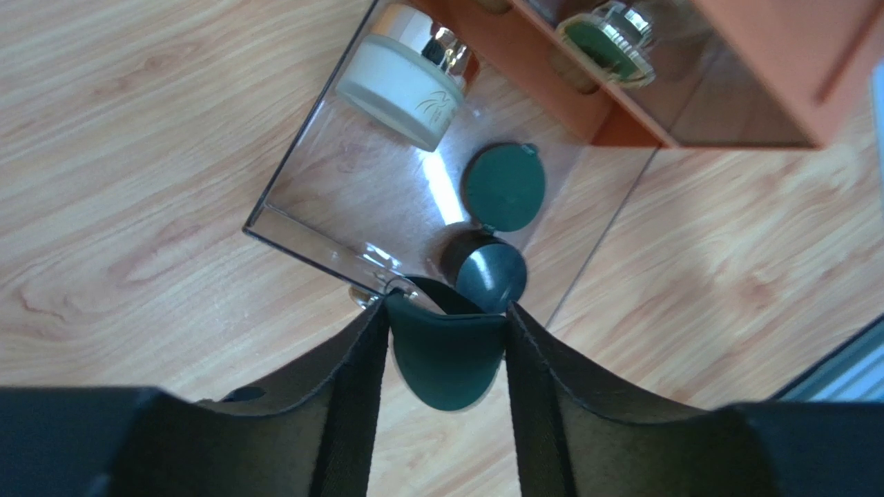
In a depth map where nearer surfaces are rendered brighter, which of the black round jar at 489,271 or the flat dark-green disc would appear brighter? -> the flat dark-green disc
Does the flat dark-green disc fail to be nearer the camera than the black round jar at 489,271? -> no
